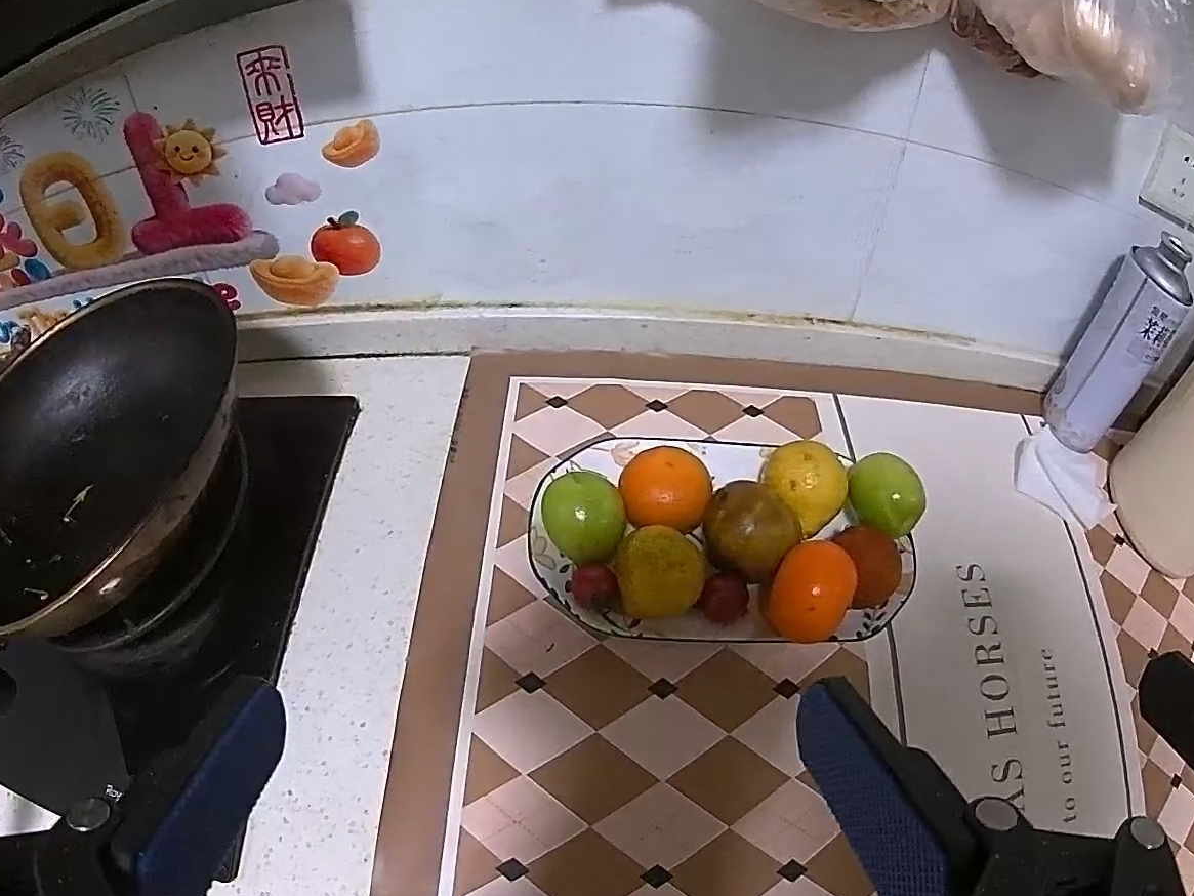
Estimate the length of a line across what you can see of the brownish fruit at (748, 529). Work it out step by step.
Actual size ≈ 5.6 cm
Endpoints: (719, 564), (777, 495)
Apparent size = √((777 − 719)² + (564 − 495)²) = 90 px
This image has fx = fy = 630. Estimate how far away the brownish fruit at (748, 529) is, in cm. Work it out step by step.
Distance from the camera = focal length × actual size / apparent size = 630 × 5.6 / 90 = 39.2 cm
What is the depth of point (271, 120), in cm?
38.4
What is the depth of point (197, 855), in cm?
7.2
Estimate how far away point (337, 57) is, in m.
0.345
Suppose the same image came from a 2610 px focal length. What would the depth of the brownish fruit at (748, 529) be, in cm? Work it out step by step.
Distance from the camera = focal length × actual size / apparent size = 2610 × 5.6 / 90 = 162.4 cm
